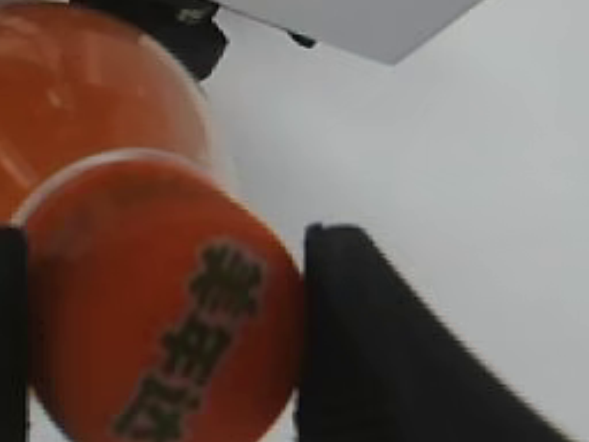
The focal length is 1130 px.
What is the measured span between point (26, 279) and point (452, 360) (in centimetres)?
4.2

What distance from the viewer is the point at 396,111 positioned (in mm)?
393

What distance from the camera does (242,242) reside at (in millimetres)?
109

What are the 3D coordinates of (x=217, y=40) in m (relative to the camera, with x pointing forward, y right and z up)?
(0.255, -0.017, 0.041)

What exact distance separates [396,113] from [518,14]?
2.27 inches

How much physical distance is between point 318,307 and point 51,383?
0.027m

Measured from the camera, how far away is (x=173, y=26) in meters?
0.250

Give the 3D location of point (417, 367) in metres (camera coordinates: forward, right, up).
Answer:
(0.092, 0.009, -0.011)

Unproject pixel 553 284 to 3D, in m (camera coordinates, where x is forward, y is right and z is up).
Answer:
(0.441, 0.096, -0.022)

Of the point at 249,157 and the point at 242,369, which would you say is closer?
the point at 242,369

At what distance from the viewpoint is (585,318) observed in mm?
452

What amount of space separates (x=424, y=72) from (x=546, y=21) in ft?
0.169

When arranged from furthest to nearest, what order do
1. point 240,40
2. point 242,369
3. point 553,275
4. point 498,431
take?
point 553,275 > point 240,40 > point 242,369 > point 498,431

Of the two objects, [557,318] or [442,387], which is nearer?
[442,387]

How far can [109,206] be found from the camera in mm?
110

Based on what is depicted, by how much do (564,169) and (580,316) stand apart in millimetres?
59

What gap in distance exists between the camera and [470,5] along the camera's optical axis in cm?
18.6

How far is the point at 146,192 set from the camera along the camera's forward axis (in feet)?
0.365

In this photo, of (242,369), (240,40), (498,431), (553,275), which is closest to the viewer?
(498,431)

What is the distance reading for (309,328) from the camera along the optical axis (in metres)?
0.111

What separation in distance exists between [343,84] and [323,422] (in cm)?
28.2

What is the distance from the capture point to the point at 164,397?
0.110m

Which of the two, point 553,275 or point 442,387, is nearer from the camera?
point 442,387
